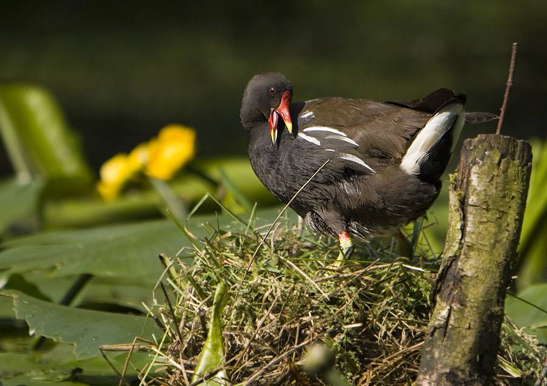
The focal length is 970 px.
Can you measure the twig @ x=273, y=225 to the bird @ x=351, y=156, in cm? Format: JSON
=> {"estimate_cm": 14.3}
Is the distance from the camera to the bird @ x=351, y=156 greater than the distance to the surface at x=453, y=292? Format: JSON
=> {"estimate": true}
Along the viewing direction, how far away is the twig @ x=273, y=225, in cm? Format: JSON
=> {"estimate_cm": 92.3}
Need to know if the surface at x=388, y=145 is further from the camera than the surface at x=476, y=279. Format: JSON
=> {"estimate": true}
